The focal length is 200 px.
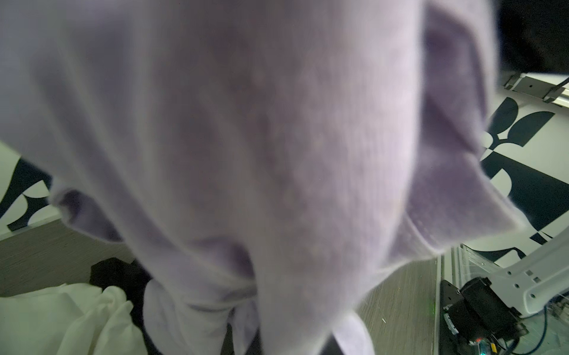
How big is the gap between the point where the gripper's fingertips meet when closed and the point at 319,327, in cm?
3.8

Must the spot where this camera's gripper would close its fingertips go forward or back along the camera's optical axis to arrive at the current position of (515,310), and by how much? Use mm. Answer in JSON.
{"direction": "forward", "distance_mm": 236}

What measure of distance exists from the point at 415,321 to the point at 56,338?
22.66 inches

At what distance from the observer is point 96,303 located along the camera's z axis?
9.08 inches

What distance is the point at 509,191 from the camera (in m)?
0.552

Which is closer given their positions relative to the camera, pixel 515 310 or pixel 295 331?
pixel 295 331

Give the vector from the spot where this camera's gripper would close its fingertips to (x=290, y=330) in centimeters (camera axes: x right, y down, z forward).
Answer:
(0.1, -0.6, -3.5)

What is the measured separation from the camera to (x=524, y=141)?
19.85 inches

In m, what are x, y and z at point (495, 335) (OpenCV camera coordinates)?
(0.372, 0.279, 0.358)

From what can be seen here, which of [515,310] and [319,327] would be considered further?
[515,310]

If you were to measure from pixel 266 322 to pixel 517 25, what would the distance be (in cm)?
9.2

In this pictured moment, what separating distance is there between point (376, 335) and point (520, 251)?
57.5cm

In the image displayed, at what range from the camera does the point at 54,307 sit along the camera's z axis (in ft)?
0.680

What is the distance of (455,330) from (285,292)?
1.871 feet

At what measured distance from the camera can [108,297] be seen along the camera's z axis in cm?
24.6

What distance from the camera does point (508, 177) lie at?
543 mm

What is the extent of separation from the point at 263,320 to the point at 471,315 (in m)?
0.544

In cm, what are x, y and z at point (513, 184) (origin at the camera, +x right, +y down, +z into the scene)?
(61.1, 3.5, 54.2)

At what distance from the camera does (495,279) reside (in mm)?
350

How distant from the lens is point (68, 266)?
0.347 meters

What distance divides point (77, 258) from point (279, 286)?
1.643 feet

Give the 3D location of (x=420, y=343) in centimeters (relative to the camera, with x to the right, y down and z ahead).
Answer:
(26.2, 32.7, 40.1)

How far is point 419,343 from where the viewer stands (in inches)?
15.72
